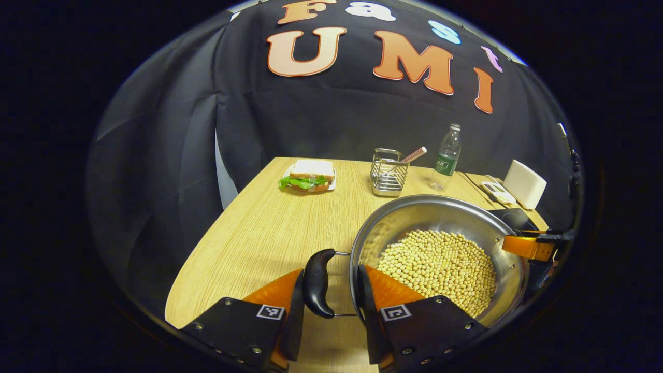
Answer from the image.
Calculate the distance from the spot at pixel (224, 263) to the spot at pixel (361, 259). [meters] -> 0.207 m
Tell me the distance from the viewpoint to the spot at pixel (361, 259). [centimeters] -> 16.1 cm
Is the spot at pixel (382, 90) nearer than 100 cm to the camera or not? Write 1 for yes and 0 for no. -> 1
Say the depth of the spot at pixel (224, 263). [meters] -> 0.194 m
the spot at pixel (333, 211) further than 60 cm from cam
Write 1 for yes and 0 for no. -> 0
